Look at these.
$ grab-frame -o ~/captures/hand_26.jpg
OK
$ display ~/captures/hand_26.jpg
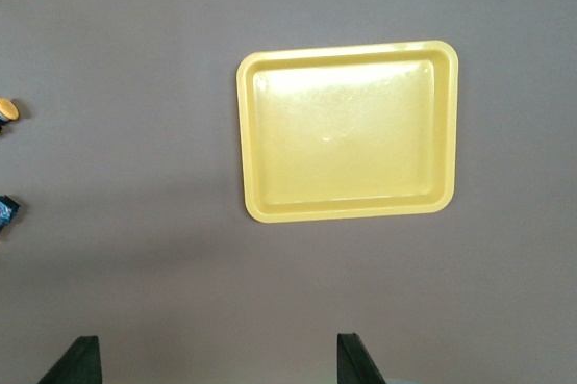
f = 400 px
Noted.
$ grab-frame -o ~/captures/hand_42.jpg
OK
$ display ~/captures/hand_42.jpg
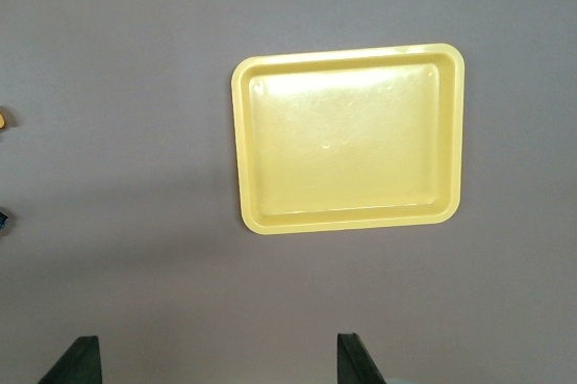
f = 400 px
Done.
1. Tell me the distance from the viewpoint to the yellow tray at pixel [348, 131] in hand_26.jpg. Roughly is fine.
65 centimetres
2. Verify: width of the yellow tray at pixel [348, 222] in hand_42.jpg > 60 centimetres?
No
